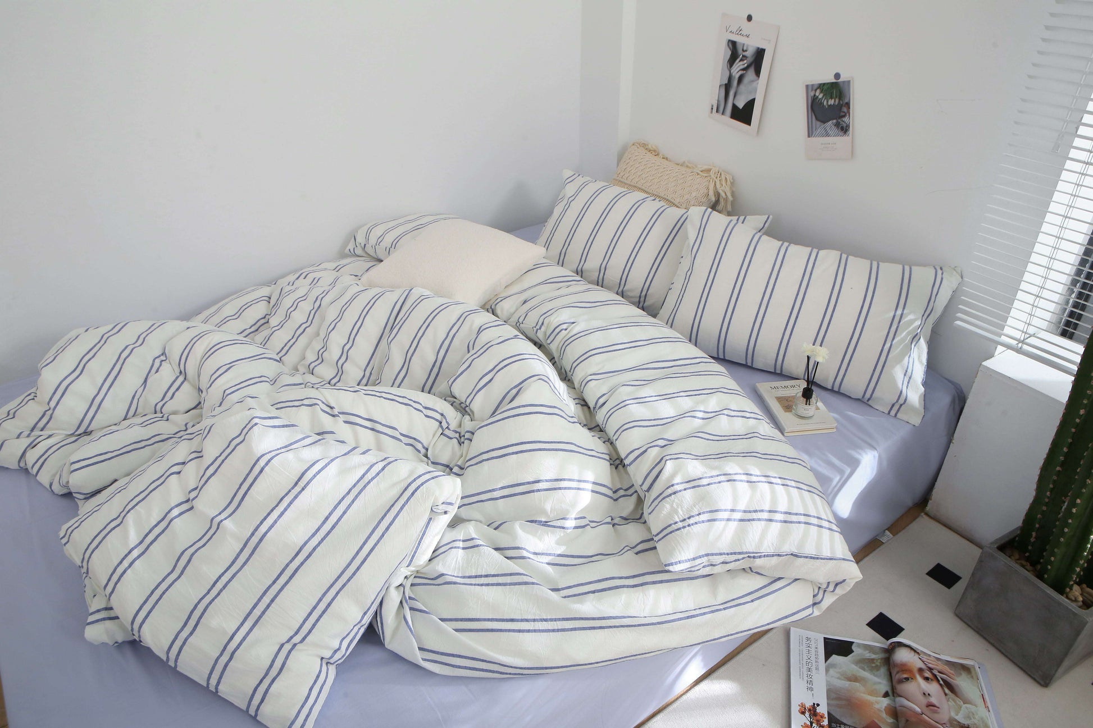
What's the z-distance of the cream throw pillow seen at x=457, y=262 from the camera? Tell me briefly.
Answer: Looks like 2.21 m.
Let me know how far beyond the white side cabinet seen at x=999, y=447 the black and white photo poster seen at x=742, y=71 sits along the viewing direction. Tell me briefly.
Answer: By about 0.39 m.
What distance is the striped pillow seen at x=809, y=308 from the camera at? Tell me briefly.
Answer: About 1.99 m from the camera.
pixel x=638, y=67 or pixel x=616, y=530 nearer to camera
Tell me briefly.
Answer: pixel x=616, y=530
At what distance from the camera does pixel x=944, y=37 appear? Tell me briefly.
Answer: Approximately 1.87 m.
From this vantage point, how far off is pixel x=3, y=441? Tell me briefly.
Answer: About 1.81 m from the camera.
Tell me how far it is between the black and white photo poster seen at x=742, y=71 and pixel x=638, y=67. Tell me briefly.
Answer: Just about 0.45 m.
